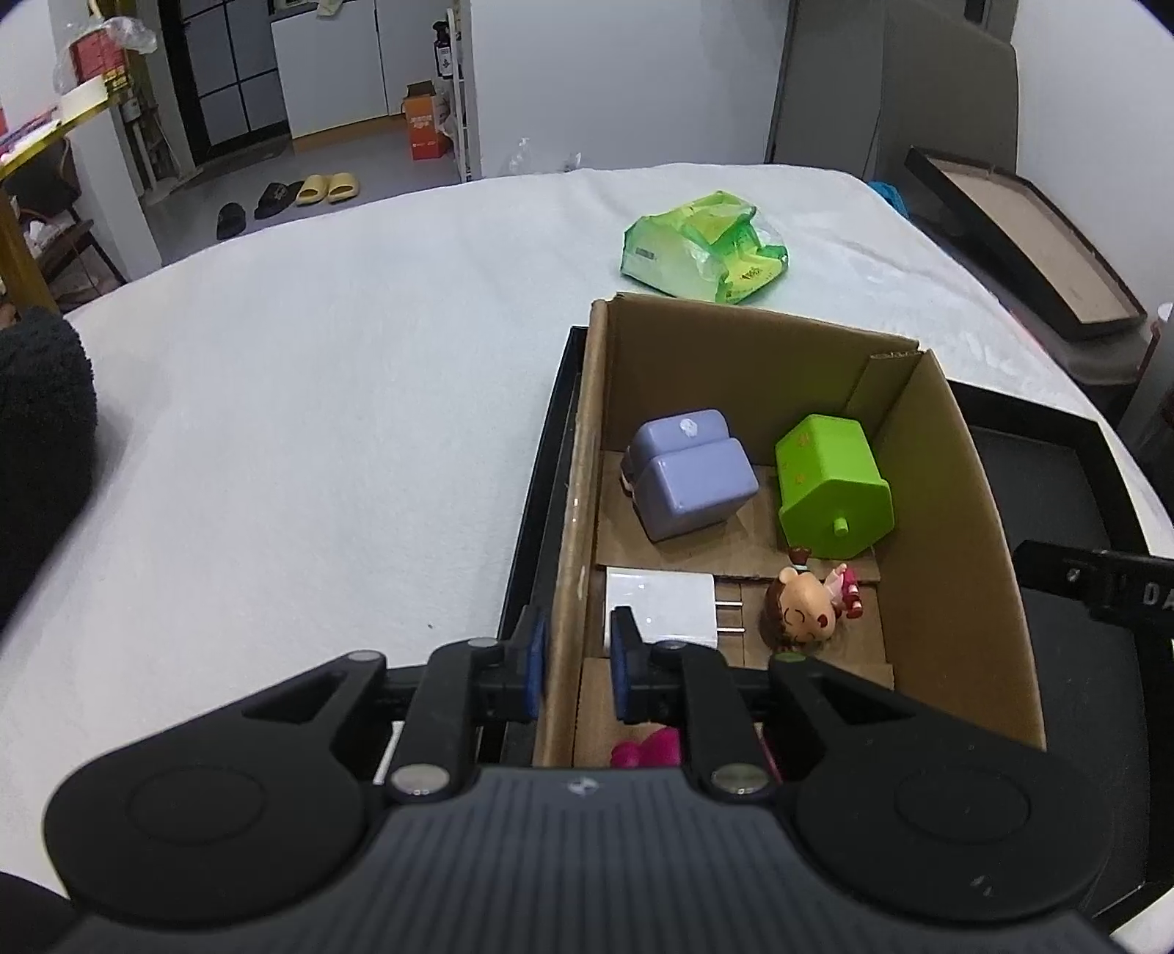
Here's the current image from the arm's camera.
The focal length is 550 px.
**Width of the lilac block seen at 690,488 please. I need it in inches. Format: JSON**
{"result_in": 1.3}

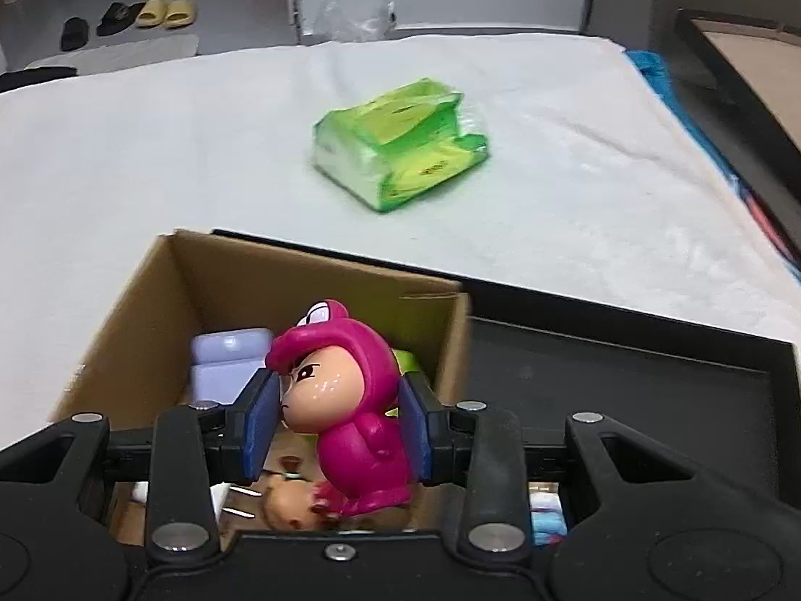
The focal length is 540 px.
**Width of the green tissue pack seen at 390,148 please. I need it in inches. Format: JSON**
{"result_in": 3.4}

